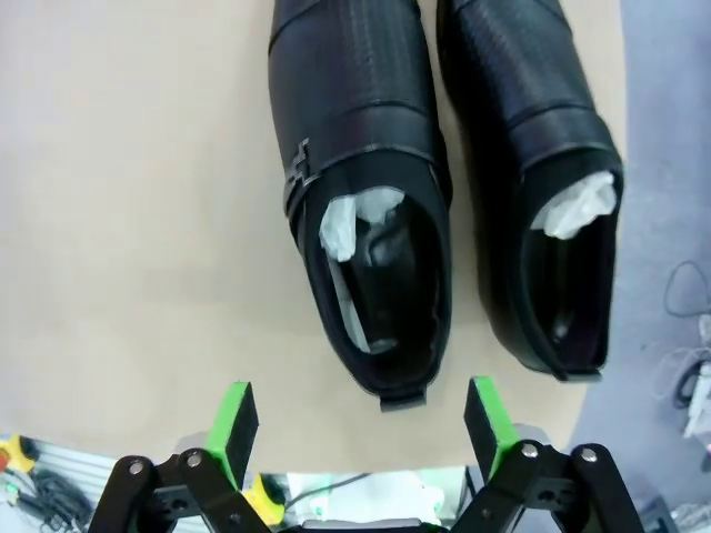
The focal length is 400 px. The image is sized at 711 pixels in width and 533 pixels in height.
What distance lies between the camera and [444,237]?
16.8cm

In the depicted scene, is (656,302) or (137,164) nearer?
(137,164)

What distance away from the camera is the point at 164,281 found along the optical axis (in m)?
0.272

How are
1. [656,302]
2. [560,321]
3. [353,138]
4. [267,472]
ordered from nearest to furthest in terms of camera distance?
[353,138] → [560,321] → [267,472] → [656,302]

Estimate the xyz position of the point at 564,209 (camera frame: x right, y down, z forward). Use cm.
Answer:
(10.0, -3.1, 17.4)

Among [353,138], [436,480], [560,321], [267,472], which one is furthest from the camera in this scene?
[436,480]

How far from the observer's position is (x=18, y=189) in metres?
0.243

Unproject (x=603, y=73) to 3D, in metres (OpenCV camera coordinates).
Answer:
(0.173, -0.140, 0.218)

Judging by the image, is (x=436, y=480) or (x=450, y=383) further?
(x=436, y=480)

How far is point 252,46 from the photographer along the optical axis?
217 millimetres

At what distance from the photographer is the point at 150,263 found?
0.267m

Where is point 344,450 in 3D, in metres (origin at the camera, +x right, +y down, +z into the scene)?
(-0.009, 0.152, 0.326)

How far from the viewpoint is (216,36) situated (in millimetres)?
214

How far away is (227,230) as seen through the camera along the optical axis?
25.9 centimetres

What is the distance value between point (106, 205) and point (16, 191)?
0.336ft

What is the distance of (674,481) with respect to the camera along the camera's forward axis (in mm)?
1617

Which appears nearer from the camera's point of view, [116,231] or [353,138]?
[353,138]

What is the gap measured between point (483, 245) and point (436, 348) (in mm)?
100

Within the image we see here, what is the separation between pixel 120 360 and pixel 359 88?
28.6cm

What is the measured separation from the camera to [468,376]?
0.299 meters

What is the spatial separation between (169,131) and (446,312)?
0.205m

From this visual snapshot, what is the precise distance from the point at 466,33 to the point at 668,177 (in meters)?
1.371

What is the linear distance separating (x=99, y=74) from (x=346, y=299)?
233 millimetres
